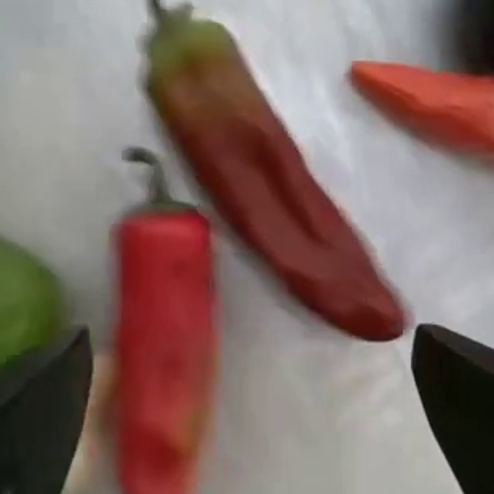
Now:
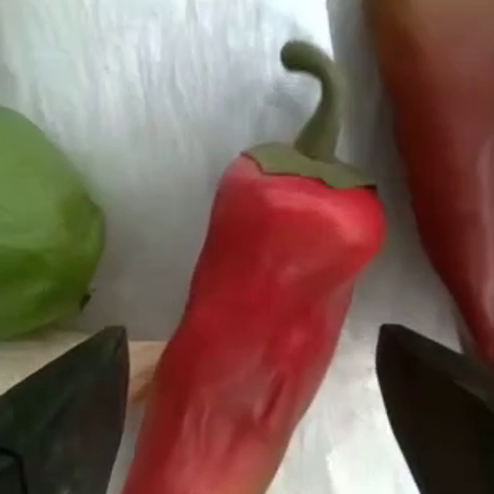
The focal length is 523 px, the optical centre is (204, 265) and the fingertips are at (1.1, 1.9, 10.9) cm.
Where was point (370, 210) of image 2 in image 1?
[195, 221]
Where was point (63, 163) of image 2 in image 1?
[20, 253]
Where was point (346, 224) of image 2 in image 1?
[185, 231]
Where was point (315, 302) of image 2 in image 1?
[184, 278]
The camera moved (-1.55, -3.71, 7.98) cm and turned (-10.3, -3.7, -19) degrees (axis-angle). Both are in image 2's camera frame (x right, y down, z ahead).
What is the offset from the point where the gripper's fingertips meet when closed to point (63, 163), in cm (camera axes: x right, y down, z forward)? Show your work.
Same point in image 1: (20, 253)
Lens distortion: small
Corrected for the turn = (20, 253) rotated by (10.3, 3.7, 19) degrees = (81, 105)
Shift in y = 105 − 163 = -58 px
Pixels from centre = 105 − 265 = -160 px
Depth = (focal length × move down − pixels from centre × move ahead) / shift = (523 × (-3.71) − (-160) × 7.98) / (-58) = (-1940.33 − (-1276.8)) / (-58) = -663.53 / (-58) = 11.4 cm
Right of the camera = (x − centre x) × depth / focal length = (63 − 204) × 11.4 / 523 = -3.1 cm
Down from the camera = (y − centre y) × depth / focal length = (163 − 265) × 11.4 / 523 = -2.2 cm
Offset = (right, down, depth) − fingertips = (-3.1, -2.2, 11.4) − (1.1, 1.9, 10.9) = (-4.2, -4.1, 0.5) cm
Between the fingers? no
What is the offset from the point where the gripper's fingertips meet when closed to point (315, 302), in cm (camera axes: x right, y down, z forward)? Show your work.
Same point in image 1: (184, 278)
Lens distortion: small
Corrected for the turn = (184, 278) rotated by (10.3, 3.7, 19) degrees = (230, 183)
Shift in y = 183 − 302 = -119 px
Pixels from centre = 183 − 265 = -82 px
Depth = (focal length × move down − pixels from centre × move ahead) / shift = (523 × (-3.71) − (-82) × 7.98) / (-119) = (-1940.33 − (-654.36)) / (-119) = -1285.97 / (-119) = 10.8 cm
Right of the camera = (x − centre x) × depth / focal length = (315 − 204) × 10.8 / 523 = 2.3 cm
Down from the camera = (y − centre y) × depth / focal length = (302 − 265) × 10.8 / 523 = 0.8 cm
Offset = (right, down, depth) − fingertips = (2.3, 0.8, 10.8) − (1.1, 1.9, 10.9) = (1.2, -1.1, -0.1) cm
Between the fingers? maybe
